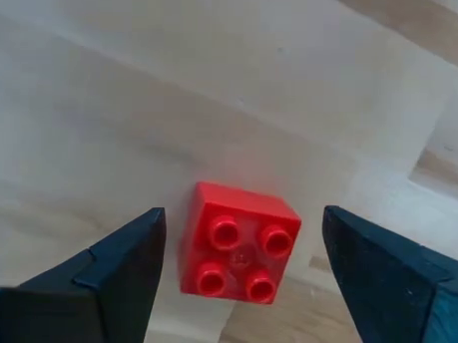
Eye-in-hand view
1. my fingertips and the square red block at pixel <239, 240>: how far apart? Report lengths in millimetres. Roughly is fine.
16 mm from the fingertips.
